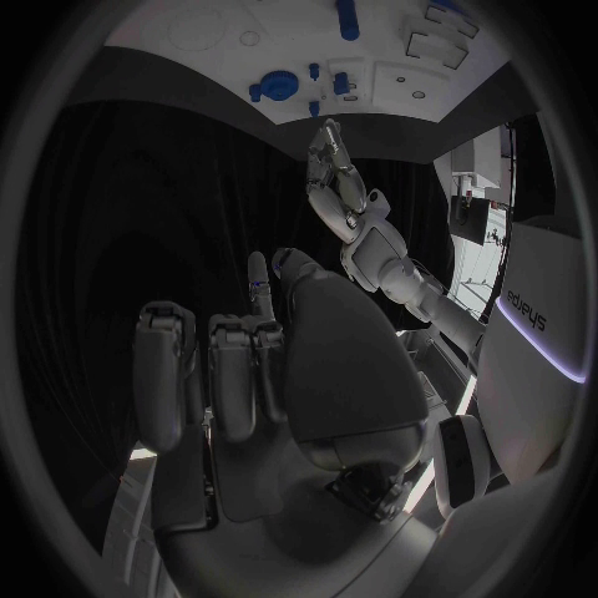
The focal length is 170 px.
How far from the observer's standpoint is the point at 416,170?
3.080 feet

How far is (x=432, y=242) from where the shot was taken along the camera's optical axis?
3.811ft

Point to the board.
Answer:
(224, 39)

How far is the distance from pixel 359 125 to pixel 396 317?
4.326 ft

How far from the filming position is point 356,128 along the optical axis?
1.144 ft

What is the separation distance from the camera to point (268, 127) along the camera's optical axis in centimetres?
35.5

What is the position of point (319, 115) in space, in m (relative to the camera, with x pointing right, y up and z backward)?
(0.055, 0.334, -0.291)

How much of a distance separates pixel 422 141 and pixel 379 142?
14.3 cm

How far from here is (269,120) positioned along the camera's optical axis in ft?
1.030

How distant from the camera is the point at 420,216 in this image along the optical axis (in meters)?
1.079

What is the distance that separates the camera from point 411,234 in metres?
1.139

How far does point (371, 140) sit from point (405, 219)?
0.933m

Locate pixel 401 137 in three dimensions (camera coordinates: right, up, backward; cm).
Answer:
(30.7, 37.2, -33.7)

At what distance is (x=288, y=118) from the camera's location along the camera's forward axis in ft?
1.014
